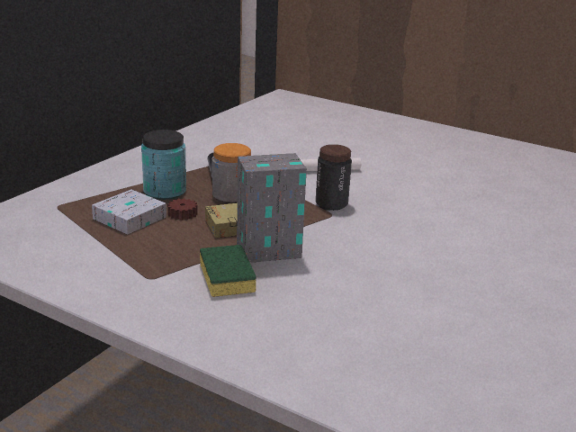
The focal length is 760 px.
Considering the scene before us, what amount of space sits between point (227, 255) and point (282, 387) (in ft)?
1.000

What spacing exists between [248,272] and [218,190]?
318 mm

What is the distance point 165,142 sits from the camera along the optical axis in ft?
4.605

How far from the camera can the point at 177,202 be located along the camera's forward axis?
4.594 ft

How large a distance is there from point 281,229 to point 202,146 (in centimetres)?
55.7

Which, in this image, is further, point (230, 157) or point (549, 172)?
point (549, 172)

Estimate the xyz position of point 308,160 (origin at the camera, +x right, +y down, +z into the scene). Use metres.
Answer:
(0.043, -0.117, 1.598)

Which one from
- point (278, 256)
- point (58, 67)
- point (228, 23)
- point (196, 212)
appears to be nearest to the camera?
point (278, 256)

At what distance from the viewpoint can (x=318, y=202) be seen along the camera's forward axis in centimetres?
144.4

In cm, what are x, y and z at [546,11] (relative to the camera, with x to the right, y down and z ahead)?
(58.3, -46.1, 170.6)

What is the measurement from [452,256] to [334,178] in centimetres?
26.4

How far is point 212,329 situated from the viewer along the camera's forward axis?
3.512 feet

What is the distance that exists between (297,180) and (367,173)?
448 millimetres

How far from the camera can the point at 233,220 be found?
4.338 ft

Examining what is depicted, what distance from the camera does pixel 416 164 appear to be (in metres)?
1.678

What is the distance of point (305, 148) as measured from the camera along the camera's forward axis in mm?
1736

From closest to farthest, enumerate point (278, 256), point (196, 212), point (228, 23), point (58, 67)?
1. point (278, 256)
2. point (196, 212)
3. point (58, 67)
4. point (228, 23)

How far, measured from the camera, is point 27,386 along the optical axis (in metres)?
1.821

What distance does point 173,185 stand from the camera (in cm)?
144.1

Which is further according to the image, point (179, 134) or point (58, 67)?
point (58, 67)

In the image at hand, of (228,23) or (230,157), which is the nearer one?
(230,157)

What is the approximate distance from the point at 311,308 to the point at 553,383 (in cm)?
35.1

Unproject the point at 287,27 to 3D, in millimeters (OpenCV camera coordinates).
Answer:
(-1, -517, 2078)
